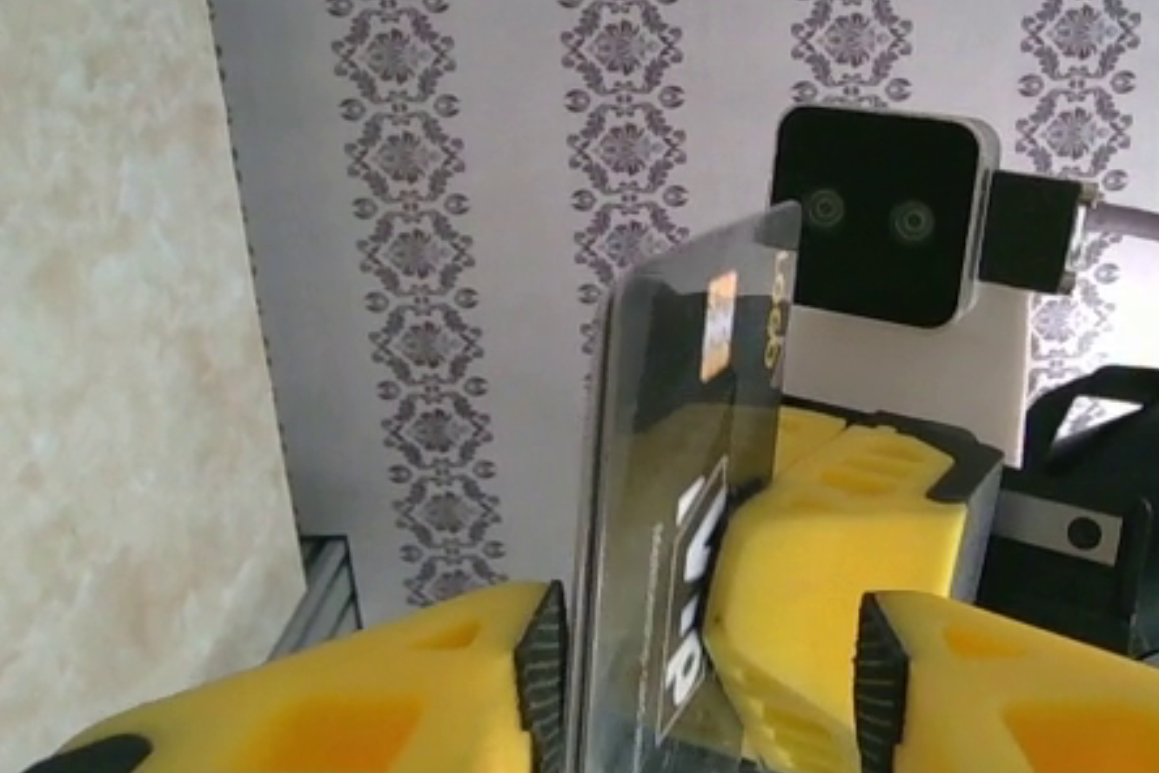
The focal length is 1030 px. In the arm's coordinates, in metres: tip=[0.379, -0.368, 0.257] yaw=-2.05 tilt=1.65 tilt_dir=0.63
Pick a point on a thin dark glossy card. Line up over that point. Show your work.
Thin dark glossy card: at (664, 541)
Going straight down, the gripper lands at: (611, 645)
Error right in the image ≈ -0.012 m (as if seen from straight overhead; perspective puts the point's pixel right of the landing spot)
Error up in the image ≈ 0.005 m
Image right, in the arm's axes = (cos(yaw), sin(yaw)) = (cos(-2.05), sin(-2.05)) = (-0.461, -0.887)
Image up, in the arm's axes = (-sin(yaw), cos(yaw)) = (0.887, -0.461)
Move = error right × image right + error up × image up = -0.012 × (-0.461, -0.887) + 0.005 × (0.887, -0.461) = (0.010, 0.008) m
Target = tip + move = (0.379, -0.368) + (0.010, 0.008) = (0.389, -0.360) m
Distance to move = √(0.010² + 0.008²) = 0.013 m
Lined up already (within 0.02 m)? 0.013 < 0.02, so yes
